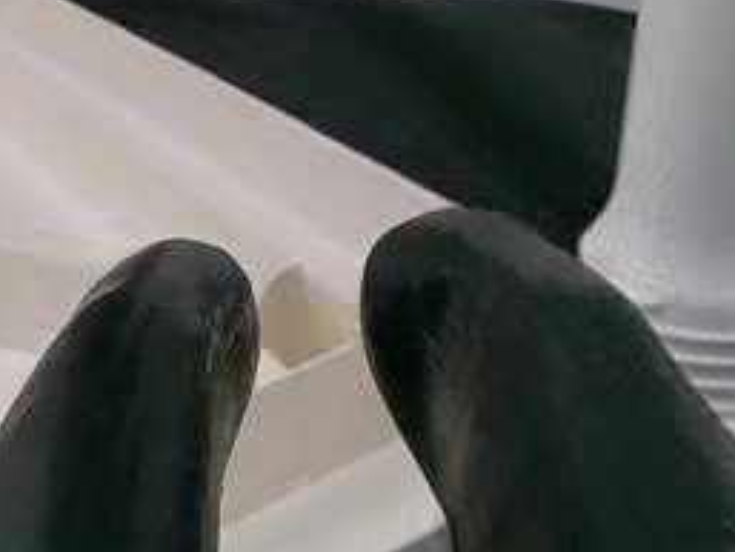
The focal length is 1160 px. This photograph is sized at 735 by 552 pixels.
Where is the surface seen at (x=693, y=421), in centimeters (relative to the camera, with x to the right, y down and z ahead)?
(1.8, 0.8, 7.0)

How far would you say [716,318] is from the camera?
234mm

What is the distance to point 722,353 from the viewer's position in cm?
23.5

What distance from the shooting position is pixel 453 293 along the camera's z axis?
0.085 m

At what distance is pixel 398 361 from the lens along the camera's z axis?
9.3cm

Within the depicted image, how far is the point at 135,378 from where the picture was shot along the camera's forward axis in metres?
0.073

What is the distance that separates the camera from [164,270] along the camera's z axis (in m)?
0.087

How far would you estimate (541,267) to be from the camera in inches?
3.27

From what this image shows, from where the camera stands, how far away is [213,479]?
0.073m

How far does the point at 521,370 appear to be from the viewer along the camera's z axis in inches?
2.94

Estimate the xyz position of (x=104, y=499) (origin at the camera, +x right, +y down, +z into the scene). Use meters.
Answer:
(-0.015, 0.012, 0.064)
